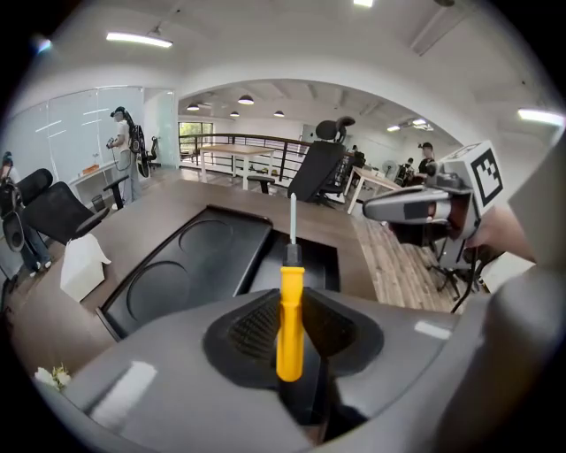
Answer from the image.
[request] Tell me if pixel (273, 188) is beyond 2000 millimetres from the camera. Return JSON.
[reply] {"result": true}
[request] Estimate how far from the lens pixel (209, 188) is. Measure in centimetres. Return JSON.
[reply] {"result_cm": 48.9}
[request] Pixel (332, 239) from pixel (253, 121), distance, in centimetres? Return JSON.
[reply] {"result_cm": 453.0}
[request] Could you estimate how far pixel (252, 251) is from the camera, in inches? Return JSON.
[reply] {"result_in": 7.0}
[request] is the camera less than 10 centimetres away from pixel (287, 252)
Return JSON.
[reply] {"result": false}
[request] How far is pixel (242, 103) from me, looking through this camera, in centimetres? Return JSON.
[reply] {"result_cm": 305.0}
